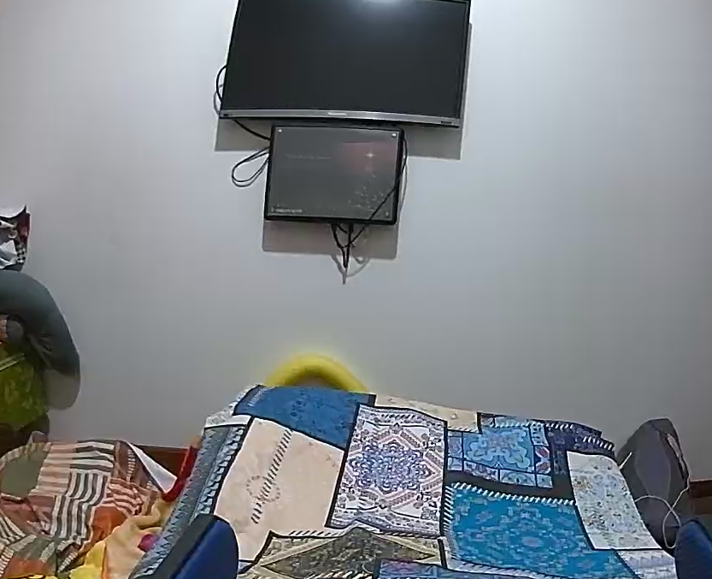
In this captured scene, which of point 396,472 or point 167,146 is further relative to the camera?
point 167,146

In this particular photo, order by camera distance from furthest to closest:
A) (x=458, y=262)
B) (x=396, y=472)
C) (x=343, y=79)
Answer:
(x=458, y=262), (x=343, y=79), (x=396, y=472)

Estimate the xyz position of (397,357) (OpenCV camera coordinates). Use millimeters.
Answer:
(130, 216, 1657)

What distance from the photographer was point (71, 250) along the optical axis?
164.7cm

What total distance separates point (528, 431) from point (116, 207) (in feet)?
4.751

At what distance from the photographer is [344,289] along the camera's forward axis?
5.374 ft

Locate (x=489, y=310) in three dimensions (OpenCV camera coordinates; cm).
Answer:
(42.1, 6.5, 163.1)

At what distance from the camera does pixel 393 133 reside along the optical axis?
59.59 inches

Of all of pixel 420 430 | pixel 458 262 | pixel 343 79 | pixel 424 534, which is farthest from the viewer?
pixel 458 262

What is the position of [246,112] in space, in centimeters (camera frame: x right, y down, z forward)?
(-34.5, -53.9, 152.0)

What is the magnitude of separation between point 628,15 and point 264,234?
1458 millimetres

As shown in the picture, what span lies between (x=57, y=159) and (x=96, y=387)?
0.812 m

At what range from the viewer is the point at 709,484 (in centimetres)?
166.6

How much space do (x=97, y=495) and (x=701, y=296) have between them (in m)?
1.940

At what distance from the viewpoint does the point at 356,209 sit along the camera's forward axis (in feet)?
5.044

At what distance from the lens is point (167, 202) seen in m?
1.628

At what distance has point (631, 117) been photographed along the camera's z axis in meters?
1.546

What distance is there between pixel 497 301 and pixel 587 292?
310 mm

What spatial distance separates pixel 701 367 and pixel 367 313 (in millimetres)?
1244

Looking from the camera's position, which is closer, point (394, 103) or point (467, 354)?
point (394, 103)

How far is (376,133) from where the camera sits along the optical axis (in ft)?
4.970

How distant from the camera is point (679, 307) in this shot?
1602 millimetres
